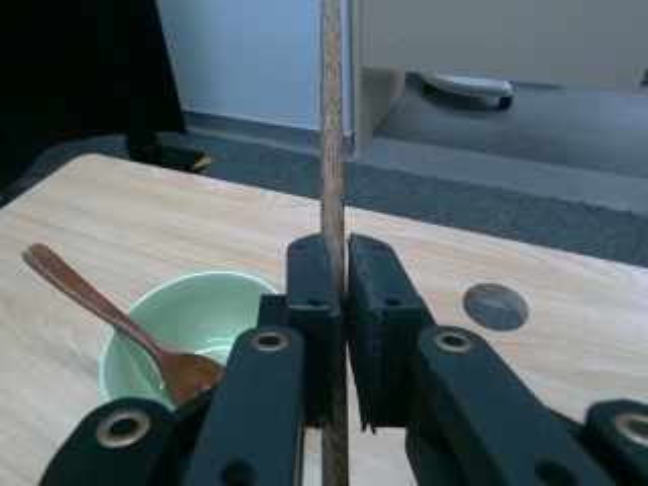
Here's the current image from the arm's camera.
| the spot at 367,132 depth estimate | 169.4 cm. |
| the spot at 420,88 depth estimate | 203.5 cm. |
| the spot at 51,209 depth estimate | 49.5 cm. |
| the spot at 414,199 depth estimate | 144.0 cm. |
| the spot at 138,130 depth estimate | 152.1 cm. |
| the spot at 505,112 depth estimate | 181.7 cm. |
